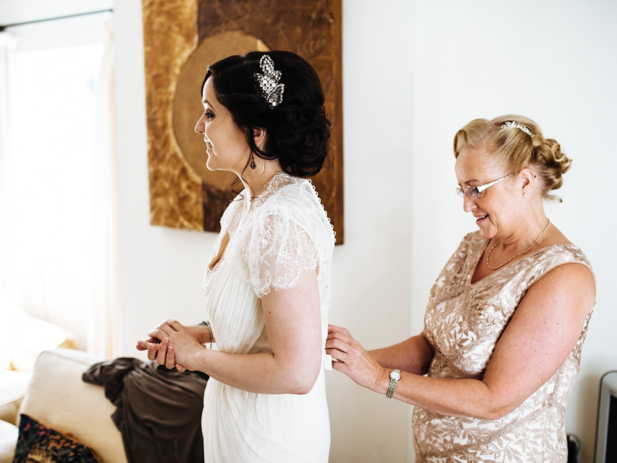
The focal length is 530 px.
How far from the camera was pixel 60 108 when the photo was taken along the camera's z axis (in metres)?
4.19

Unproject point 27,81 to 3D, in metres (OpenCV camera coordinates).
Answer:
(-2.25, -1.20, 4.31)

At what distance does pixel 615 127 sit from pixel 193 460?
73.7 inches

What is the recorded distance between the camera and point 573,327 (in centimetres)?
116

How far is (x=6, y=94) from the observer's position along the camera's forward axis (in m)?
4.34

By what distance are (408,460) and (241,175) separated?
128 centimetres

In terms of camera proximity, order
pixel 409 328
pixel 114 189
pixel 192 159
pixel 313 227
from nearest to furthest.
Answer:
pixel 313 227 → pixel 409 328 → pixel 192 159 → pixel 114 189

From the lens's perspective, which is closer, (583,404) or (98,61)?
(583,404)

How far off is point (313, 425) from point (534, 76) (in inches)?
55.9

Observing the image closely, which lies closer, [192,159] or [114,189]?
[192,159]

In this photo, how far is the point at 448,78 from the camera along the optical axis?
6.27ft

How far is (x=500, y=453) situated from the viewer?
4.16 ft

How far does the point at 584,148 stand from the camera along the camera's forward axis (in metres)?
1.84

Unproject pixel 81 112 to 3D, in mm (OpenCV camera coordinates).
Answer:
(-1726, -903, 4085)

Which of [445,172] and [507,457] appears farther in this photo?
[445,172]

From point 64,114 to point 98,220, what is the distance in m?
1.08

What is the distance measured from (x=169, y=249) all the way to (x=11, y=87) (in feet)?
8.90

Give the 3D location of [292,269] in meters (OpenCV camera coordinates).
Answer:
(-0.03, 0.07, 1.04)

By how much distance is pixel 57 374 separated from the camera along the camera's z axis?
2.33 meters

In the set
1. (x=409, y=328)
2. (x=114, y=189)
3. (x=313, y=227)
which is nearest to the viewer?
(x=313, y=227)

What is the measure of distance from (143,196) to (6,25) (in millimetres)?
2565

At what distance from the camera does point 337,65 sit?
1.85m

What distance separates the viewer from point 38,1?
160 inches
